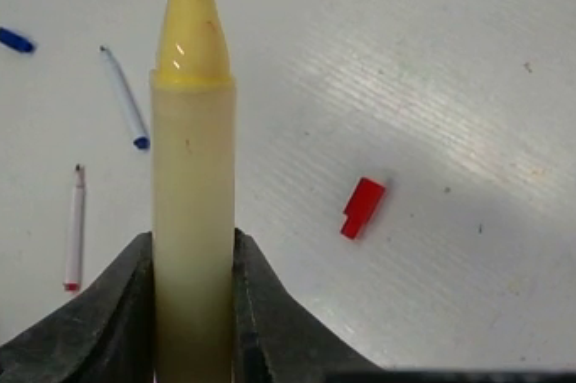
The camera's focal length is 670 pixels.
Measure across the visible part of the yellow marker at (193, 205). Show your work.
Real span ≈ 1.4 cm
Edge pixels: (154, 205), (233, 205)
Apparent span = 233 - 154 = 79 px
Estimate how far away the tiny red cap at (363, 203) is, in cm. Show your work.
Real span ≈ 3.3 cm
Edge pixels: (347, 237), (374, 182)
Apparent span = √((374 - 347)² + (237 - 182)²) = 61 px
Depth = focal length · real span / apparent span = 670 · 3.3 / 61 = 36.2 cm
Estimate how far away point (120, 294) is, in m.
0.10
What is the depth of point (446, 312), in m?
0.34
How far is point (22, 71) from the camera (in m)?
0.52
